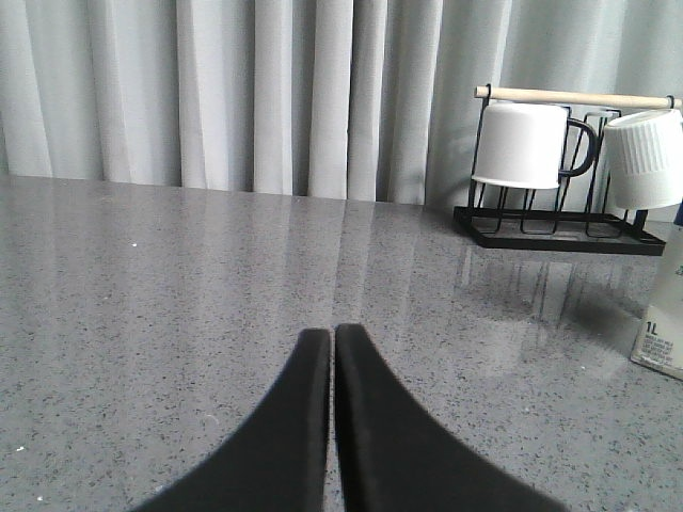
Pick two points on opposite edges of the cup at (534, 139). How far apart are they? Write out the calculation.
Actual size ≈ 8.7 cm
Edges: (532, 187), (537, 104)
Size in the image = sqrt((537 - 532)^2 + (187 - 104)^2) = 83 px
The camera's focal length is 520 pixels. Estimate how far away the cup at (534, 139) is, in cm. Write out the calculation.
Depth = focal length * actual size / size in the image = 520 * 8.7 / 83 = 54.5 cm
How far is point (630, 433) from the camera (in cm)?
30.8
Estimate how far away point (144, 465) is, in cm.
25.8
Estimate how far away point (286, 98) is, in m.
0.74
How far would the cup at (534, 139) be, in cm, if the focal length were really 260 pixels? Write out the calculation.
Depth = focal length * actual size / size in the image = 260 * 8.7 / 83 = 27.3 cm
